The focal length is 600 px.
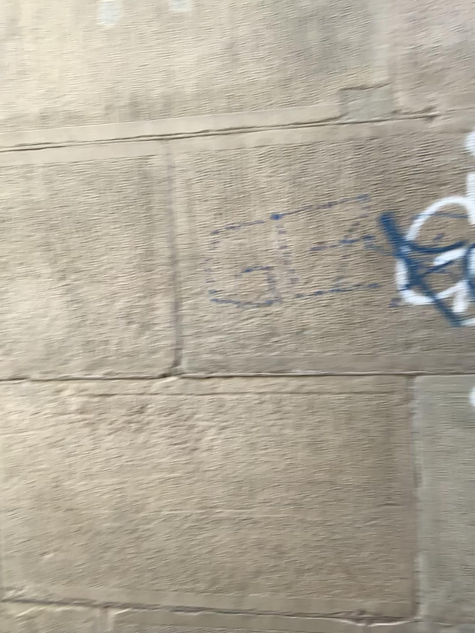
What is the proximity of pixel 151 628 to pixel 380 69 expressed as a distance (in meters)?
2.26

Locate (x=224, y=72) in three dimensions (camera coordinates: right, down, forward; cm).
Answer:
(-5, -89, 218)

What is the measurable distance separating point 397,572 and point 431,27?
192cm

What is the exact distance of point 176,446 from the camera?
2285 mm

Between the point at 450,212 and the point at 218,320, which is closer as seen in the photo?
the point at 450,212

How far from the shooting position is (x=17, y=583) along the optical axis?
2439 millimetres

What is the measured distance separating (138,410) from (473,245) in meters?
1.37

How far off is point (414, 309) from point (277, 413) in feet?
2.03

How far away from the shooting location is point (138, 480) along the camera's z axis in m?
2.32

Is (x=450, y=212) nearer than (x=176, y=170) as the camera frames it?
Yes

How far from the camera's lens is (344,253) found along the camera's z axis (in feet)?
7.00

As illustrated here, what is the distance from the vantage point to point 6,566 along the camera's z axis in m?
2.44

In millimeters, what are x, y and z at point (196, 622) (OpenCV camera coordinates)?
(-158, 1183, 2298)

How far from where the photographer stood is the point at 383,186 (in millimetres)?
2097

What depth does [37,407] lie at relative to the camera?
7.82 feet

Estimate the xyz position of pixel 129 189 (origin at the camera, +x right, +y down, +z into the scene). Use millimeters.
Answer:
(-408, -479, 2266)

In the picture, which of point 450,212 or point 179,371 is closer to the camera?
point 450,212

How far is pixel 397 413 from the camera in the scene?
212cm

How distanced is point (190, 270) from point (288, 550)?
1.11 meters

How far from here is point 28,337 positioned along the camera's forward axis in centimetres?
237

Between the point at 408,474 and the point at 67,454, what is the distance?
1307 mm
